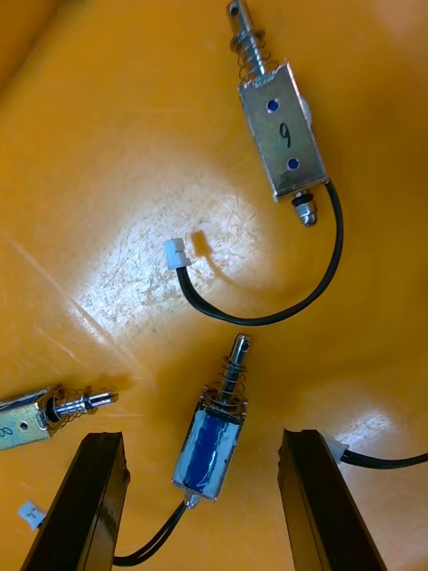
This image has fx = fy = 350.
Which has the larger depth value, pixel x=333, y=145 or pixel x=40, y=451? pixel x=40, y=451
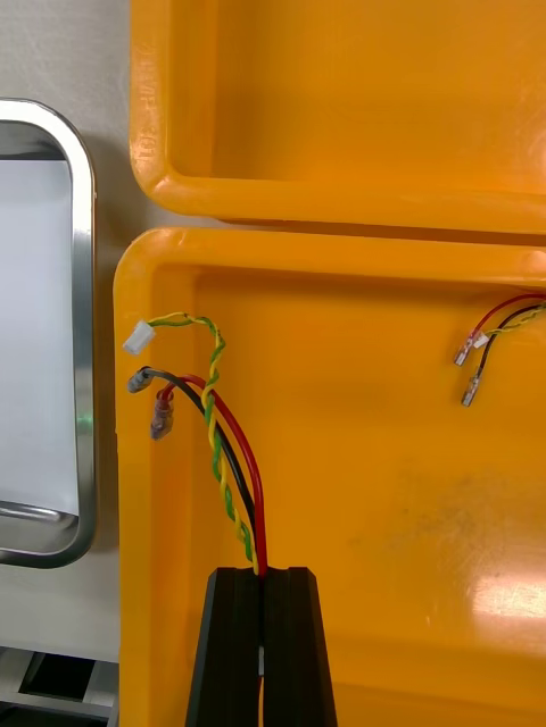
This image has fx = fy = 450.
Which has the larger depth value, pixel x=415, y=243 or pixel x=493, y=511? pixel x=493, y=511
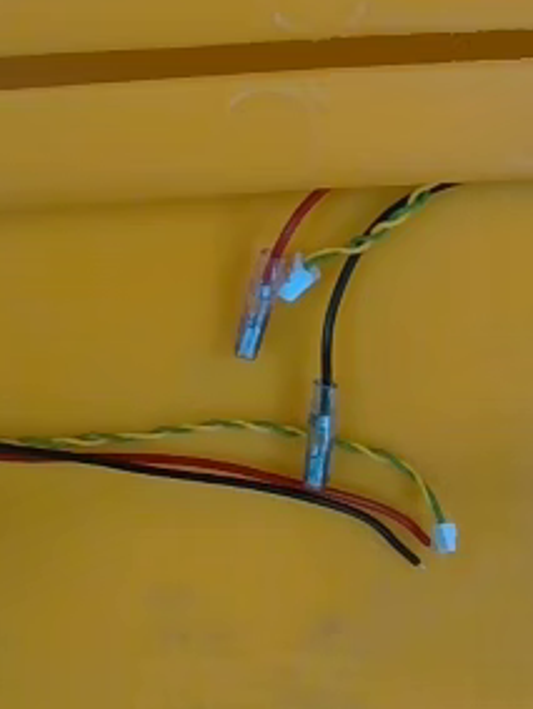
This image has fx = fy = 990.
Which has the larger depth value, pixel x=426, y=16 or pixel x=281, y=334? pixel x=281, y=334
